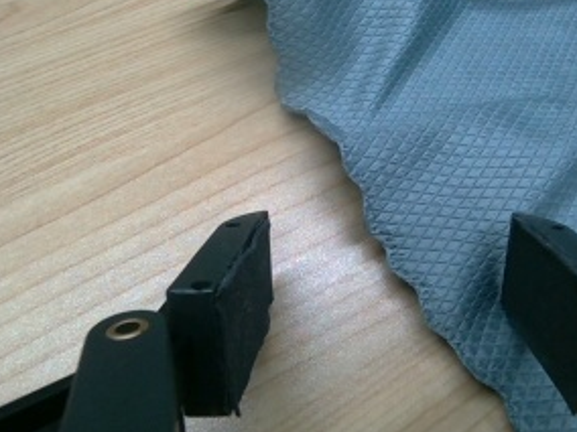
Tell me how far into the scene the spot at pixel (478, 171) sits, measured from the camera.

approx. 10.0 centimetres

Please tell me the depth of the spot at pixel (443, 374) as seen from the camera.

approx. 9.4 centimetres

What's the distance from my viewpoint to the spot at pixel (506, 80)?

approx. 13.7 centimetres

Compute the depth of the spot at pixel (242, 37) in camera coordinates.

approx. 16.2 centimetres

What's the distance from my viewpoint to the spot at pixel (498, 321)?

approx. 8.5 centimetres

